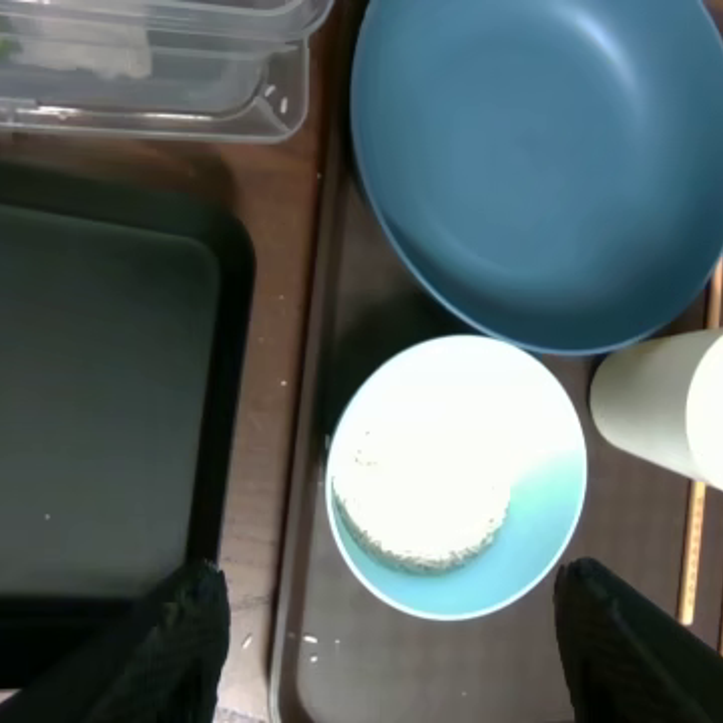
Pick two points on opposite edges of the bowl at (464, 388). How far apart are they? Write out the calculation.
Actual span: about 12.0 cm
Edge pixels: (454, 336), (454, 619)
Span in the image = 619 - 336 = 283 px
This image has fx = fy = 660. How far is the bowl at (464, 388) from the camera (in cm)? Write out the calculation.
Distance from the camera = focal length * actual span / span in the image = 660 * 12.0 / 283 = 28.0 cm
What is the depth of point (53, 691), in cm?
6.1
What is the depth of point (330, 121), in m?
0.301
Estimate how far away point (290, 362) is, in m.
0.298
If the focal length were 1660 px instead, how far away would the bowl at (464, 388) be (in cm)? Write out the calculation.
Distance from the camera = focal length * actual span / span in the image = 1660 * 12.0 / 283 = 70.4 cm
